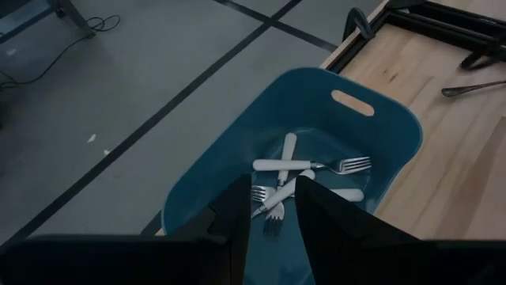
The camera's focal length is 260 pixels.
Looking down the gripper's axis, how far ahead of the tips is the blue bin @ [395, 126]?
Around 20.4 centimeters forward.
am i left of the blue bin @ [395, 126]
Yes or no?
Yes.
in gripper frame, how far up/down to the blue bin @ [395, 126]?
The gripper should go 2.9 centimeters down.
